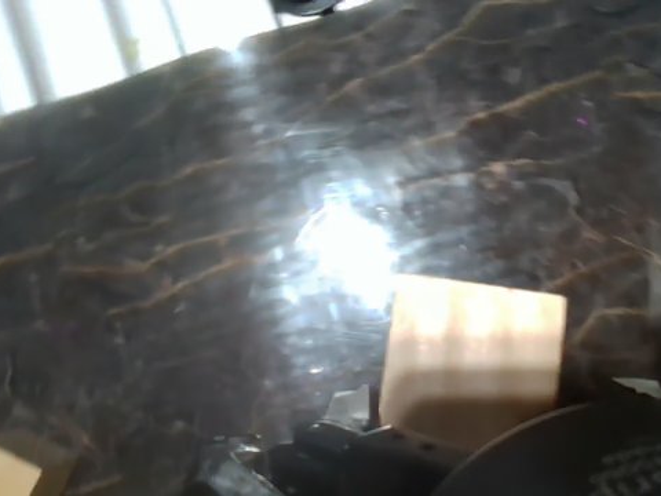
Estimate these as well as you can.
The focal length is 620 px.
Prompt: Tell me the distance from the viewpoint to the spot at pixel <514, 314>.
Response: roughly 208 mm

Prompt: How far do you reckon the spot at pixel <650, 168> is from the spot at pixel <514, 314>?
Response: roughly 114 mm

Prompt: Can you tell how far the spot at pixel <98, 156> is from the camera?
Response: roughly 289 mm

Prompt: Estimate how far the spot at pixel <547, 105> lies from the spot at pixel <163, 255> in the physical scene.
Response: roughly 183 mm

Prompt: what depth is the spot at pixel <186, 429> at
Response: roughly 271 mm

Prompt: please estimate depth for the spot at pixel <6, 404>
Response: roughly 278 mm

Prompt: What's the distance to the spot at pixel <163, 255> from the camera position?
Response: roughly 281 mm

Prompt: Camera-to-spot at pixel <547, 105> range?
Response: roughly 274 mm

